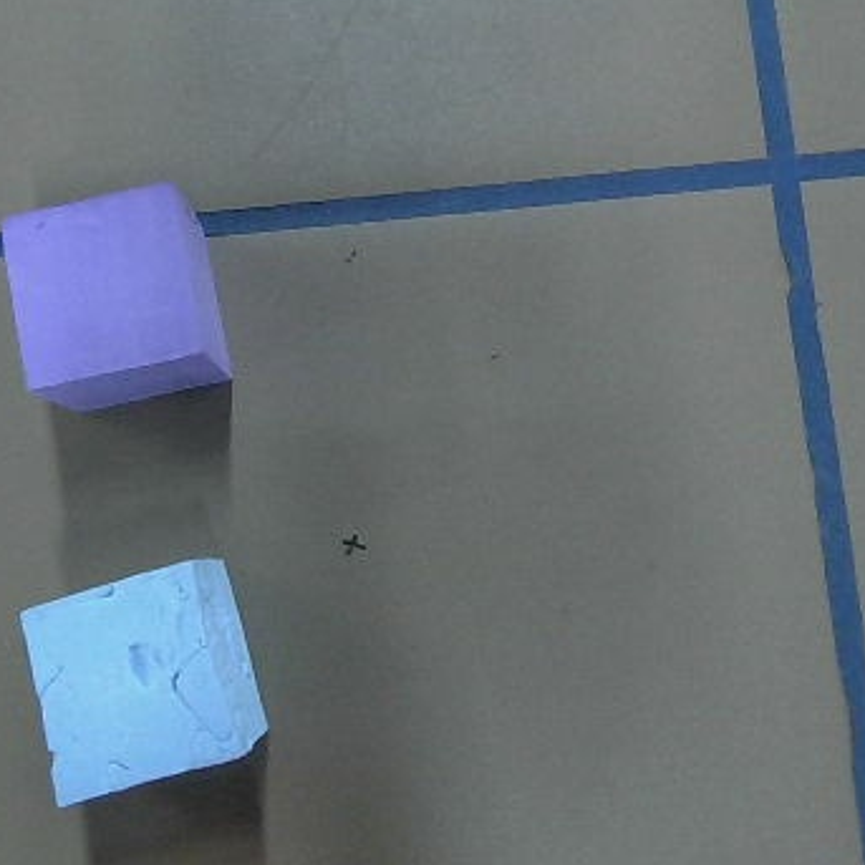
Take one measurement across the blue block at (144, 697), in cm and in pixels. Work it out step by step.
Real size ≈ 6.1 cm
Opposite edges: (114, 582), (166, 777)
Apparent size = √((166 − 114)² + (777 − 582)²) = 202 px
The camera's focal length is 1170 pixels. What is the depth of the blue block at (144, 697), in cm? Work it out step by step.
Distance from the camera = focal length × real size / apparent size = 1170 × 6.1 / 202 = 35.3 cm
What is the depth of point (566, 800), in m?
0.395
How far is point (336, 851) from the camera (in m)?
0.400
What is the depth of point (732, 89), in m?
0.434
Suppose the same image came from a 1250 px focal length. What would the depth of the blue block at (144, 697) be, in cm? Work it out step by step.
Distance from the camera = focal length × real size / apparent size = 1250 × 6.1 / 202 = 37.7 cm
